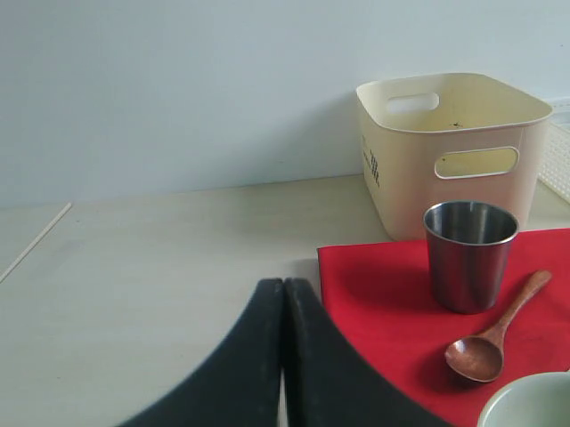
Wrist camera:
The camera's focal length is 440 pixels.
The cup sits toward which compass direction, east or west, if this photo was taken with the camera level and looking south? west
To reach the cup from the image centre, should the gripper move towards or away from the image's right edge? towards
